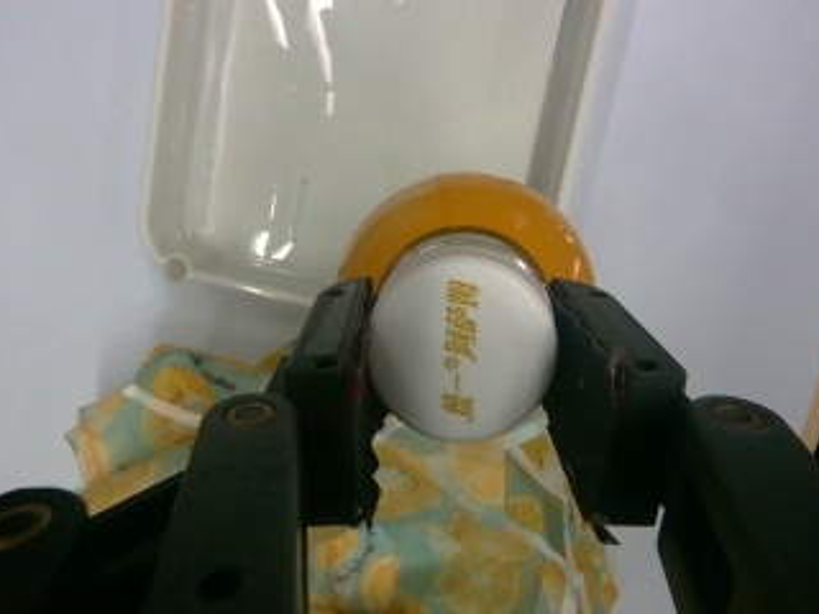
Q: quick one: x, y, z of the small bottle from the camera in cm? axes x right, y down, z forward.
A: [0.8, -1.0, 9.1]
